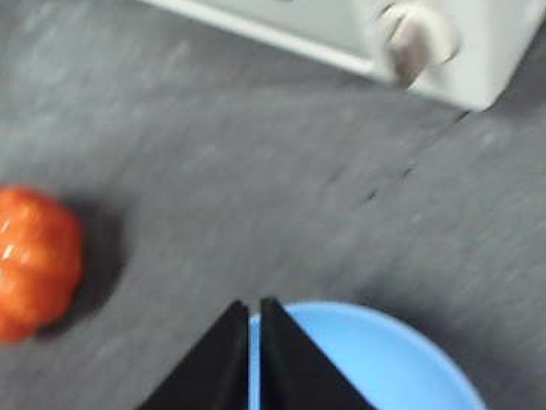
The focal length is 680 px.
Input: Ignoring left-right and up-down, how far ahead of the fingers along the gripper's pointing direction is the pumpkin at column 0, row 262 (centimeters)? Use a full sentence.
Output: The remaining forward travel before the fingers are even with the pumpkin at column 0, row 262 is 19.5 centimeters.
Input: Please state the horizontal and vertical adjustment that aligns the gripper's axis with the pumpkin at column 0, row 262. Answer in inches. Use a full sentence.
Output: To center the pumpkin at column 0, row 262 on the tool axis, the gripper moves 4.9 inches left and 3.9 inches down.
